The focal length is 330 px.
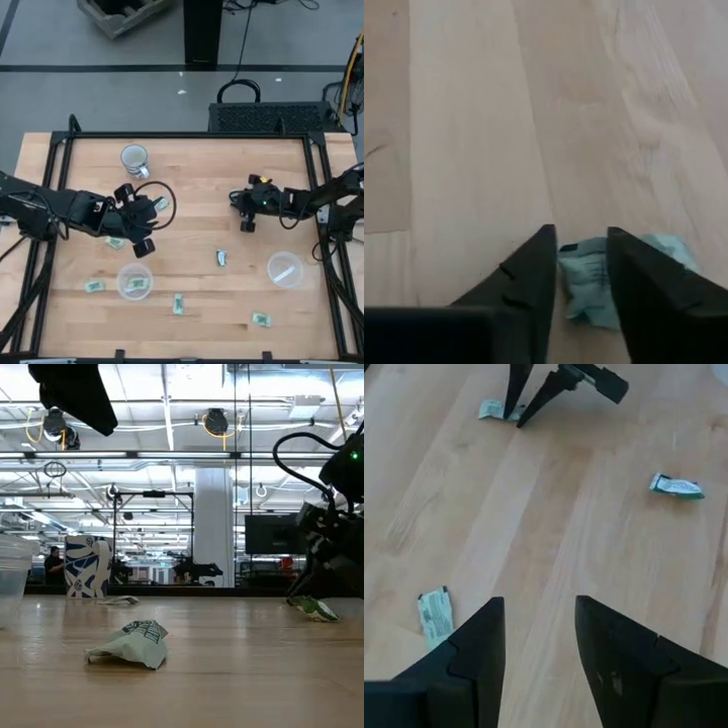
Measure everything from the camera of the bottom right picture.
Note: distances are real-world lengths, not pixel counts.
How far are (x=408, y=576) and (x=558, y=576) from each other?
152mm

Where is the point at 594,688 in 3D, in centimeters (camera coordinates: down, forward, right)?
(3.9, 9.1, 1.3)

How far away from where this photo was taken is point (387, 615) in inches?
12.09

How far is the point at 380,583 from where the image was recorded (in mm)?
321

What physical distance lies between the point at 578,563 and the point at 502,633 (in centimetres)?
23.6

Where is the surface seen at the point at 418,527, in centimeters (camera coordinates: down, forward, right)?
(-2.0, 34.3, -14.0)

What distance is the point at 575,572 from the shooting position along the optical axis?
31.7cm

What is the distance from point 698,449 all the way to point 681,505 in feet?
0.232

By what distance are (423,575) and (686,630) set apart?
0.249 metres

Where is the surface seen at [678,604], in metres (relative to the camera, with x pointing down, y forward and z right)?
(0.051, 0.301, 0.114)

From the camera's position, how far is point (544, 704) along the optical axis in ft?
0.898

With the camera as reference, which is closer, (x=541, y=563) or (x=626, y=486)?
(x=541, y=563)

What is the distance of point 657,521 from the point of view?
1.093 ft

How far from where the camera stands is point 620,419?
387 mm

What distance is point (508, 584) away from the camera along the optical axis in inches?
12.37

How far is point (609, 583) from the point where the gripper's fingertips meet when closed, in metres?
0.211

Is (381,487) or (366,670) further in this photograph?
(381,487)

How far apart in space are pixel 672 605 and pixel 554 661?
0.114 meters

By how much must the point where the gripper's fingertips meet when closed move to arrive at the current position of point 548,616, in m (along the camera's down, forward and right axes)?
(0.044, 0.192, 0.005)

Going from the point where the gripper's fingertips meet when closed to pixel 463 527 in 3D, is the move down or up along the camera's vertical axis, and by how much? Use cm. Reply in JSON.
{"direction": "up", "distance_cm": 4.0}

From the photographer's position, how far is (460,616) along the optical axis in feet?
1.000

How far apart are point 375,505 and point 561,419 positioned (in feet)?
0.789

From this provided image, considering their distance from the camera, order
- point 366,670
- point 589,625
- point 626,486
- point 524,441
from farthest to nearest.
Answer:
point 524,441 > point 626,486 > point 366,670 > point 589,625

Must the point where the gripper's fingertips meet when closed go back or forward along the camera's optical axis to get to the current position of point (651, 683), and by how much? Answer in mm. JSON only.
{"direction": "back", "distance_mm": 47}

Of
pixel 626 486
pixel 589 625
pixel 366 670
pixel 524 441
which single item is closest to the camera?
pixel 589 625

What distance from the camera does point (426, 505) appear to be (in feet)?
1.161

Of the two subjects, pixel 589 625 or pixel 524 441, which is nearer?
pixel 589 625
